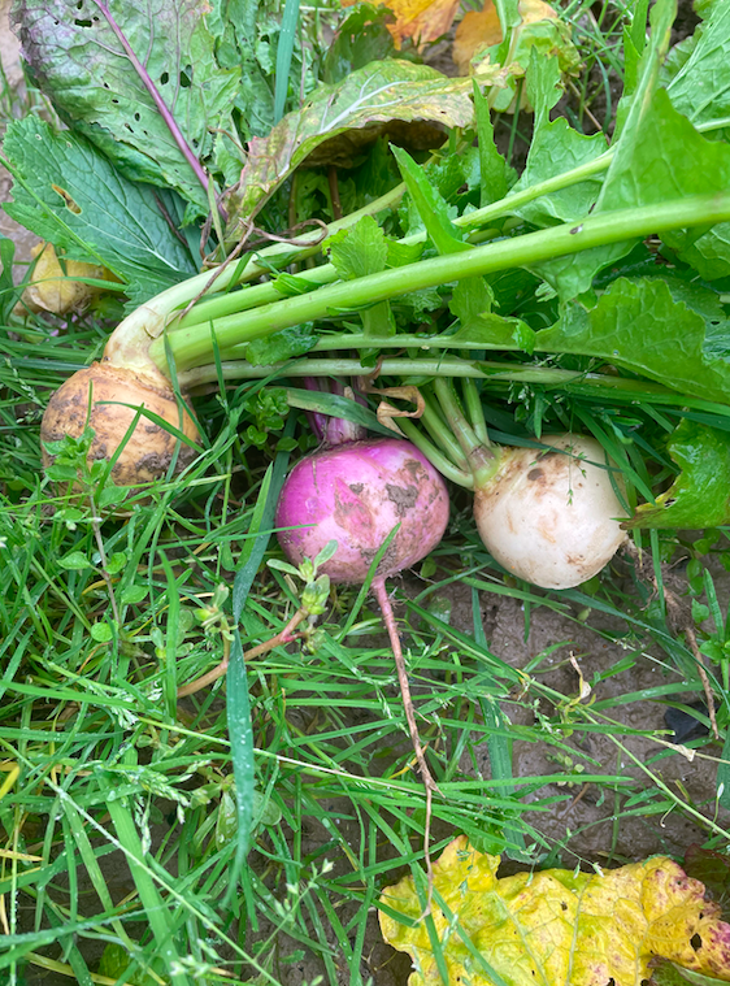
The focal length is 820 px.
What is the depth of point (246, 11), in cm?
38.8
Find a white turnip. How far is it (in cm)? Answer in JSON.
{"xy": [551, 512], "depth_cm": 36.5}
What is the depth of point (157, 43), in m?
0.38
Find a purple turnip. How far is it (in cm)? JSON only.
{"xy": [361, 526], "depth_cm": 36.3}
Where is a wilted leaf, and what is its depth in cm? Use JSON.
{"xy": [343, 117], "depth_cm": 35.9}
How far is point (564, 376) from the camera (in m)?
0.35
